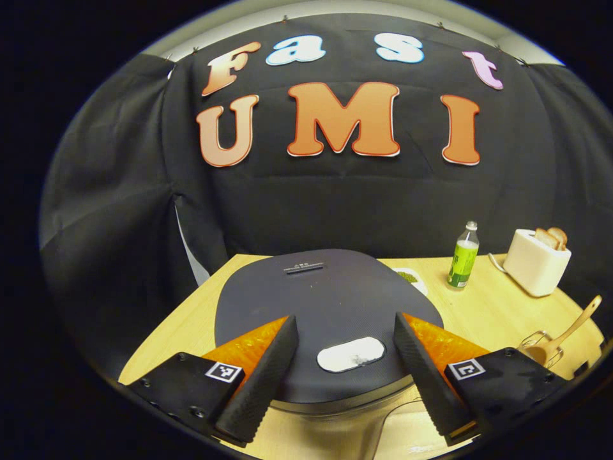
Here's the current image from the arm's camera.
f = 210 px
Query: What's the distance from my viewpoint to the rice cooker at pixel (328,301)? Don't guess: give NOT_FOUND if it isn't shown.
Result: Roughly 194 millimetres.
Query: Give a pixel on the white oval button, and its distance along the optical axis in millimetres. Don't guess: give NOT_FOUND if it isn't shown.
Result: (352,355), 121 millimetres
